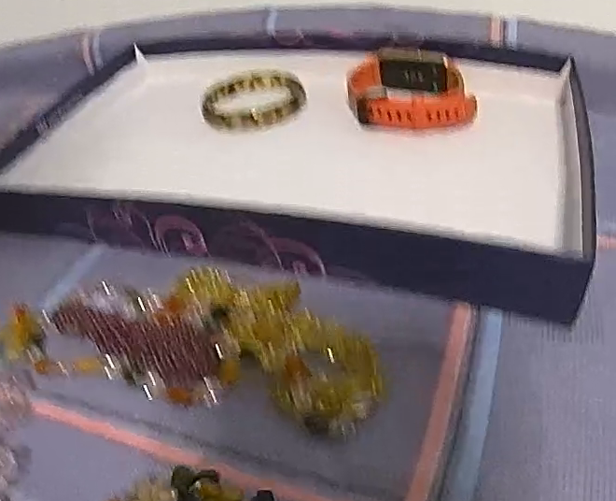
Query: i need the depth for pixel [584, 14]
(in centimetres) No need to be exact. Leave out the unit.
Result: 35
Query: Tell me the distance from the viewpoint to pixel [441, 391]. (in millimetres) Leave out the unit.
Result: 170
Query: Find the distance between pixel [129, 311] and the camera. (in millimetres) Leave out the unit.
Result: 209
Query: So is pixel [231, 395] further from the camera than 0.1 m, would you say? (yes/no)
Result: yes
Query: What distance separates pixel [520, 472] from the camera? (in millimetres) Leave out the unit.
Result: 143
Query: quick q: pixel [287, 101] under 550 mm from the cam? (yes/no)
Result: yes
